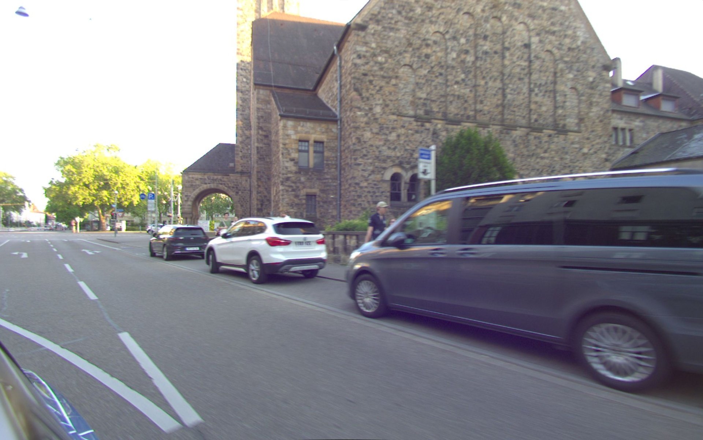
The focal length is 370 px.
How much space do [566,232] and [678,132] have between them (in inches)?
1170

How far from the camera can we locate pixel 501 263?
3.90 m

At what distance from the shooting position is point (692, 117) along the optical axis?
26925mm

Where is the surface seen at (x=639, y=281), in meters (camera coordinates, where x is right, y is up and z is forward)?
(2.41, -0.50, 3.00)

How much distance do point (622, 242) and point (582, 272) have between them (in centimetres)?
41

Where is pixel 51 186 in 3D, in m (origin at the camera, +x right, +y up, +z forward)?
(-63.51, 6.66, 78.73)

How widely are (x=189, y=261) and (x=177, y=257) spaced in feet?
1.98

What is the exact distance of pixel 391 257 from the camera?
5.23 metres

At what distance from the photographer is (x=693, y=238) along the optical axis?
9.17 feet

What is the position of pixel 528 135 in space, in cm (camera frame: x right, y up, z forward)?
(1007, 448, 2022)

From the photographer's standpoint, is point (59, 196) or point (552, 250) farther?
point (59, 196)

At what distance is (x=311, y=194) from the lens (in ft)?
63.3

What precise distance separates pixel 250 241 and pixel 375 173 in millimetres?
9850

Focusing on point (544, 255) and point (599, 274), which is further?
point (544, 255)

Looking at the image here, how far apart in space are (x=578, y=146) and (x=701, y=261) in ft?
71.8

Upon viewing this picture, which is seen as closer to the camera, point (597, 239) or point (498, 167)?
point (597, 239)

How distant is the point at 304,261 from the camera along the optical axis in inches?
341

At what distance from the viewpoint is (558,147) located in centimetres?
2091

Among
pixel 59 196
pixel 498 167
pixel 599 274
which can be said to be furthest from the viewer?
pixel 59 196

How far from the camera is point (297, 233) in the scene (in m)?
8.65

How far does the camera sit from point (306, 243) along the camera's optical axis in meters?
8.77

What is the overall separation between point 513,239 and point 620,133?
93.5 feet

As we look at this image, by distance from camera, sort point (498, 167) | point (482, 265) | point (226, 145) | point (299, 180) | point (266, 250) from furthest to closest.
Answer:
point (226, 145) → point (299, 180) → point (498, 167) → point (266, 250) → point (482, 265)
